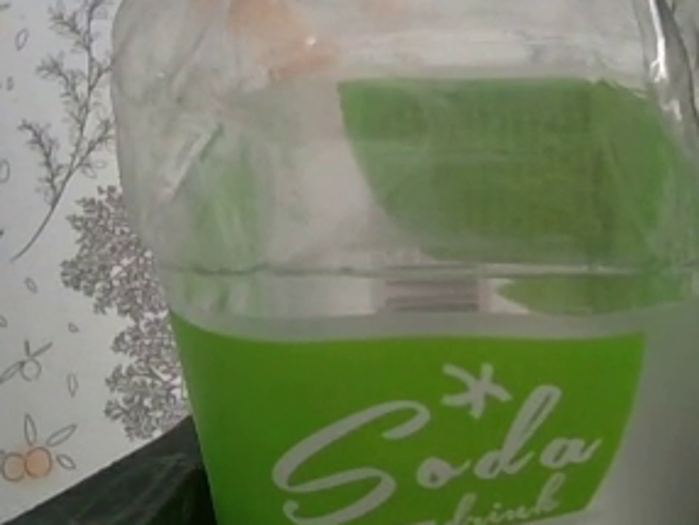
Q1. Range to the green-label bottle seen at (453, 411), in m?
A1. That's 0.078 metres.

Q2. What is the depth value of the point at (428, 162), in m?
A2. Its depth is about 0.078 metres.

Q3. Is the point at (619, 435) less than 0.14 metres away from where the picture was taken? (Y/N)
A3. Y

Q4. the depth at the point at (553, 299), in m?
A4. The depth is 0.074 metres.

